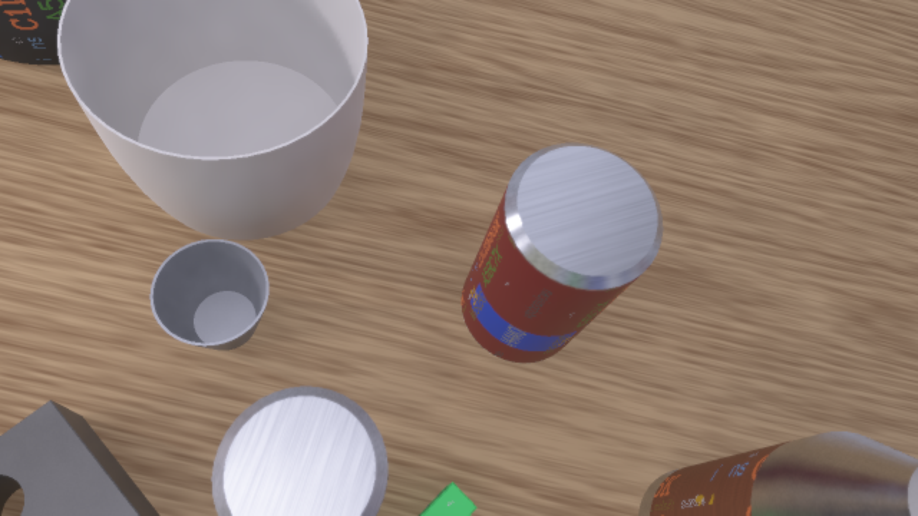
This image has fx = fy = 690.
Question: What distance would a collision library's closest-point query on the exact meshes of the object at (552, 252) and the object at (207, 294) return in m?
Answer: 0.097m

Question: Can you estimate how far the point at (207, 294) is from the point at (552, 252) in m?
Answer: 0.191m

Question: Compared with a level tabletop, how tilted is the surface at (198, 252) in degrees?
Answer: 78 deg

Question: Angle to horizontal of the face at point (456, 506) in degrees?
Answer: 0 deg

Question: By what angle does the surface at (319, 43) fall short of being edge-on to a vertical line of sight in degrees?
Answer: 6 deg

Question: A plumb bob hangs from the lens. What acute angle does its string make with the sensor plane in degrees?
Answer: 65 deg

